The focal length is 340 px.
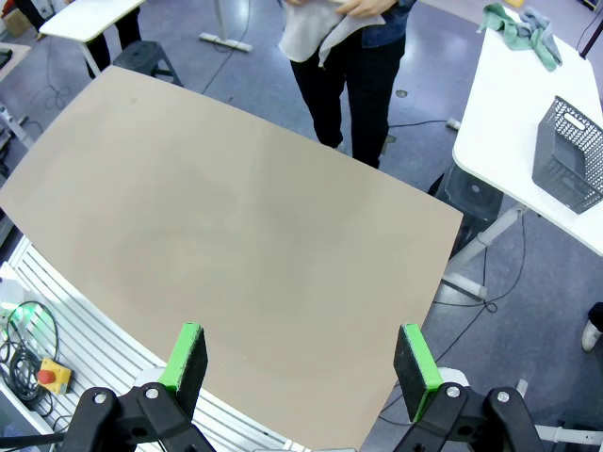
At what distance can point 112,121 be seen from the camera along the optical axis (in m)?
0.838

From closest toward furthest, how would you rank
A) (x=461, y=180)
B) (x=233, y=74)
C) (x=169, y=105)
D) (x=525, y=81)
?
(x=169, y=105) → (x=525, y=81) → (x=461, y=180) → (x=233, y=74)

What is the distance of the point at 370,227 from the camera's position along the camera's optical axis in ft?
2.365

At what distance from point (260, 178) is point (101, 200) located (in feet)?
1.326

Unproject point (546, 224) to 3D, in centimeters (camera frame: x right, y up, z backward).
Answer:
(147.4, 5.4, -170.7)

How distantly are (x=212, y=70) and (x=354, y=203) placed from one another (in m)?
1.941

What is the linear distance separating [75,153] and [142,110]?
0.231 m

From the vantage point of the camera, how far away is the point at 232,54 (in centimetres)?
223.2

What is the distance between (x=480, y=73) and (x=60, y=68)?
3.249m

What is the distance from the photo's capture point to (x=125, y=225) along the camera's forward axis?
0.713m

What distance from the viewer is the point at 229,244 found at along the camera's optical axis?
0.699m

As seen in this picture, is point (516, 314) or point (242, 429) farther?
point (516, 314)

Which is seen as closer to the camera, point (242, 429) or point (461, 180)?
point (242, 429)

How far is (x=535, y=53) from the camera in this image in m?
1.063

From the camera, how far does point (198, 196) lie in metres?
0.743

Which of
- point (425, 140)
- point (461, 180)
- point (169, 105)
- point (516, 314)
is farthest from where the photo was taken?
point (425, 140)

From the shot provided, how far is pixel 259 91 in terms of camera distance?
2.063 m

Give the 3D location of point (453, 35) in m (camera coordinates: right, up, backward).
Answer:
(1.307, 1.732, -2.431)

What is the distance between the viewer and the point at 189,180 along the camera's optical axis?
0.760 metres

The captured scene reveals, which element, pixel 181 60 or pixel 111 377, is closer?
pixel 111 377

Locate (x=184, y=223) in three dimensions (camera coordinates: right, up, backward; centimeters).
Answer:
(-26.1, 2.2, -71.6)

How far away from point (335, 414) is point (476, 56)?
9.385 feet

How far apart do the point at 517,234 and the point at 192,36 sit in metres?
2.736
